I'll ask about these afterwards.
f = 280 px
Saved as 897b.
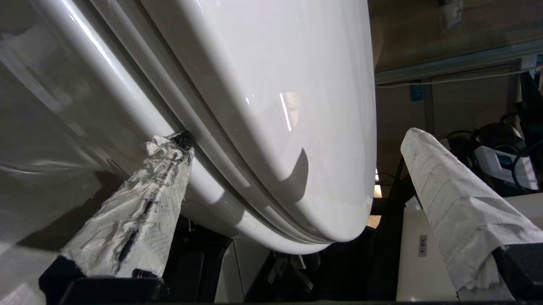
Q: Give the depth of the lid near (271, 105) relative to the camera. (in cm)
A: Measured from the camera, the lid near (271, 105) is 12.6 centimetres away.
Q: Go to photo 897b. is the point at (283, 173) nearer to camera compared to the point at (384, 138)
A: yes
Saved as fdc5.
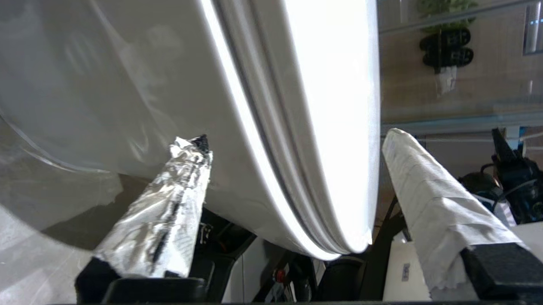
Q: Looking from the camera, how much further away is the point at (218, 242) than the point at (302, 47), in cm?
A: The camera's distance to the point at (218, 242) is greater than its distance to the point at (302, 47) by 33.1 centimetres.
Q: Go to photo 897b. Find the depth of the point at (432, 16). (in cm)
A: By my estimate, the point at (432, 16) is 125.0 centimetres from the camera.
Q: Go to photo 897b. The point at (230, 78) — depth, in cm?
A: Looking through the camera, the point at (230, 78) is about 10.3 centimetres away.
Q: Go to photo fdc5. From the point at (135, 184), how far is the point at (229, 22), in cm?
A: From the point at (135, 184) to the point at (229, 22) it is 51.9 centimetres.
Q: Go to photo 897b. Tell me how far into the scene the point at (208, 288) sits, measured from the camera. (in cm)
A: Seen from the camera, the point at (208, 288) lies at a depth of 38.1 centimetres.
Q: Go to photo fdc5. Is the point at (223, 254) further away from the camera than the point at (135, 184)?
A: no
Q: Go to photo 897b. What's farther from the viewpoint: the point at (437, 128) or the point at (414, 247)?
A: Checking the point at (437, 128) against the point at (414, 247), the farther from the camera turns out to be the point at (437, 128).
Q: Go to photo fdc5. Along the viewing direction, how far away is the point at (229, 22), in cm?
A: The camera depth at the point at (229, 22) is 14.7 centimetres.
